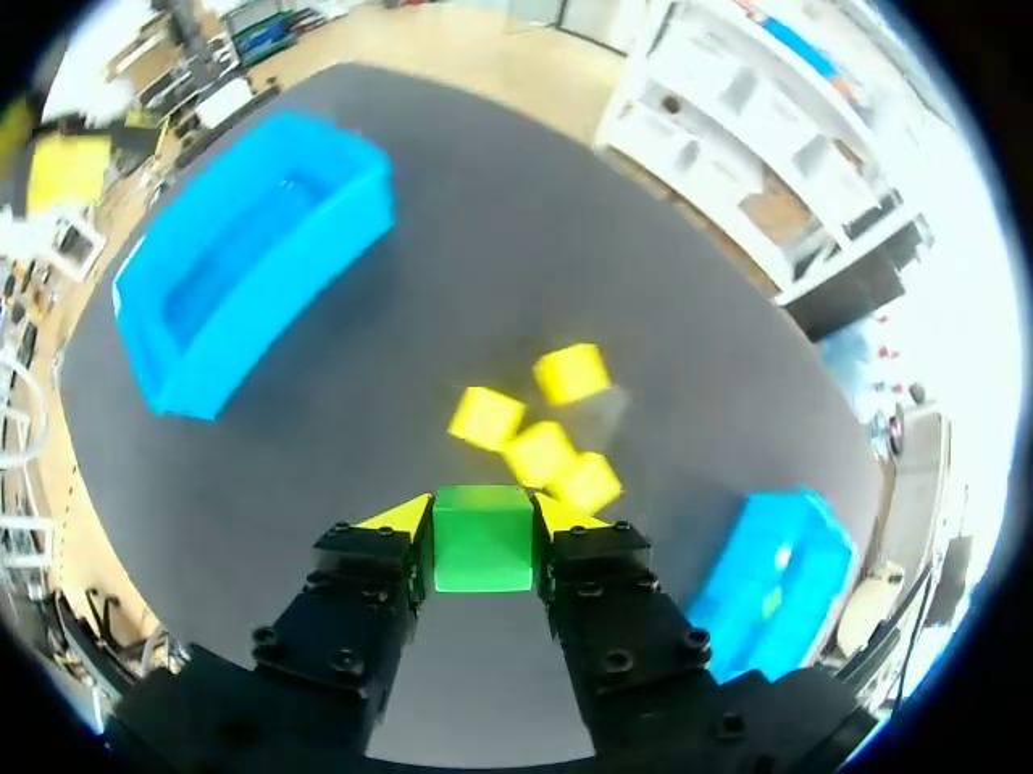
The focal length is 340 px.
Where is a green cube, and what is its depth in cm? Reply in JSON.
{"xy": [481, 523], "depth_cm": 9.7}
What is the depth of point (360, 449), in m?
0.210
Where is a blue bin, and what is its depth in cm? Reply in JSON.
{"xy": [278, 216], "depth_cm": 24.6}
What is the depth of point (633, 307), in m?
0.251
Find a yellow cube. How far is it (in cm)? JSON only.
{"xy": [486, 420], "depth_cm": 19.3}
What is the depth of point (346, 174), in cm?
21.1
